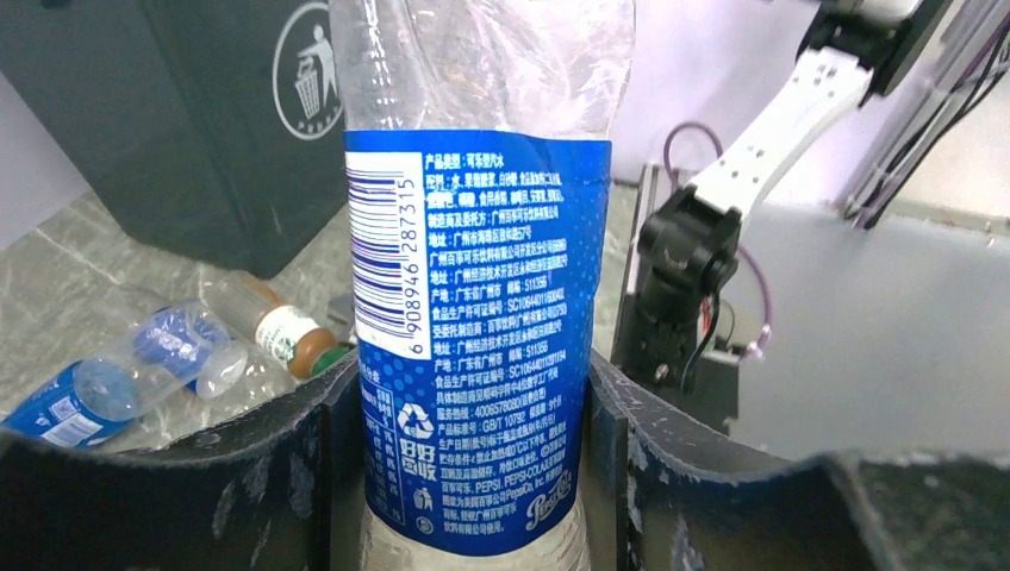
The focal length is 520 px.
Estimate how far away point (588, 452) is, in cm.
11.5
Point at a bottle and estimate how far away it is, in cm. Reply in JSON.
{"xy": [478, 201], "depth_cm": 7.9}
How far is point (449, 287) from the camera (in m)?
0.082
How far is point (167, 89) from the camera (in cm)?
39.5
